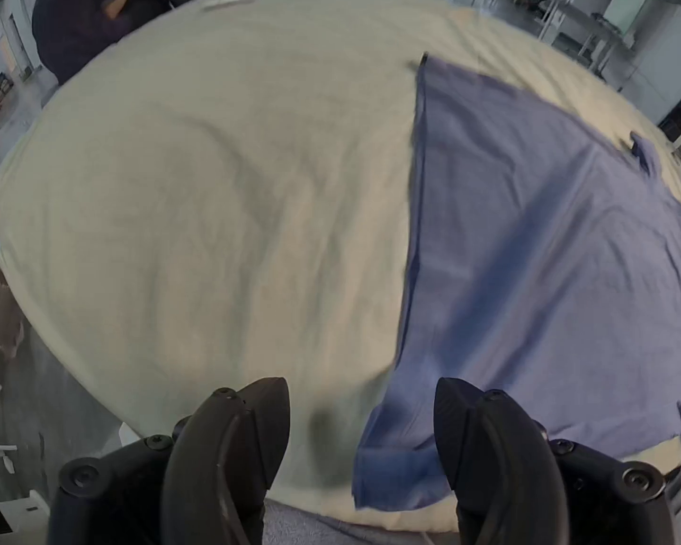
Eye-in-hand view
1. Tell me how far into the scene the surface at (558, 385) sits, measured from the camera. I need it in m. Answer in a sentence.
From where the picture was taken, the surface at (558, 385) is about 0.140 meters away.
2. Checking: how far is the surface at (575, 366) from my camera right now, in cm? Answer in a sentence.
In camera coordinates, the surface at (575, 366) has a depth of 14.5 centimeters.
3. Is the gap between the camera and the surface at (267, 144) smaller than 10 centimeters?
No
